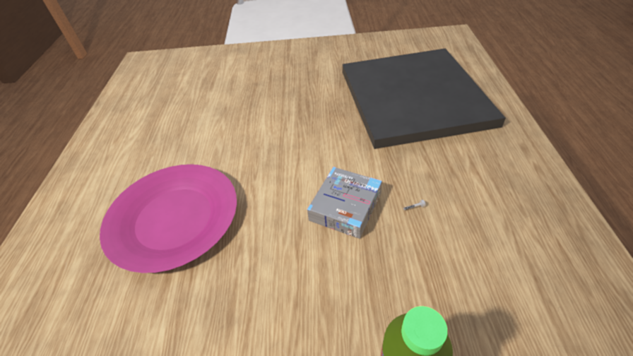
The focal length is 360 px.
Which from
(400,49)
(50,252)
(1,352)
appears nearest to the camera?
(1,352)

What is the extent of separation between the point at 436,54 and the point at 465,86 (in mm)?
120

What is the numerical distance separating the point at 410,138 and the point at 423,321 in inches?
14.03

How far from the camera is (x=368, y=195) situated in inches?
18.70

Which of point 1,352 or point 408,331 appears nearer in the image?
point 408,331

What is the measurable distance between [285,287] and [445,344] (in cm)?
20.3

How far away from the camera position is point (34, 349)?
395mm

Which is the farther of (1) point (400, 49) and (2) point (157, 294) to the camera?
(1) point (400, 49)

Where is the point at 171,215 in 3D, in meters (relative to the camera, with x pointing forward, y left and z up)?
(0.505, 0.203, -0.052)

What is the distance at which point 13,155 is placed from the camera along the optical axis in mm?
1614

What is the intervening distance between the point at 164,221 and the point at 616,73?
6.905ft

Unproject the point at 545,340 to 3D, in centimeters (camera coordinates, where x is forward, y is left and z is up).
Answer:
(36.5, -23.0, -16.4)

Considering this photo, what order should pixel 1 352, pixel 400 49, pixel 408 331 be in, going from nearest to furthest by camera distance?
pixel 408 331
pixel 1 352
pixel 400 49

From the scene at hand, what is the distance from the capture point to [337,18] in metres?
1.28

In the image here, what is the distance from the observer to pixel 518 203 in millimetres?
481

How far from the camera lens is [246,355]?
375 mm

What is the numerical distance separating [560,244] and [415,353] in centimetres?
28.9

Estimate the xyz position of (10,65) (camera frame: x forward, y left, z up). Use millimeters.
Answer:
(2027, 1715, 631)

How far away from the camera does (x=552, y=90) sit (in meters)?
1.66

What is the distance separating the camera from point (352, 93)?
661 mm

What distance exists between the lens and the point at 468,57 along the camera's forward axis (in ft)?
2.42

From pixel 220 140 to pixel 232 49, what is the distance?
0.32 meters
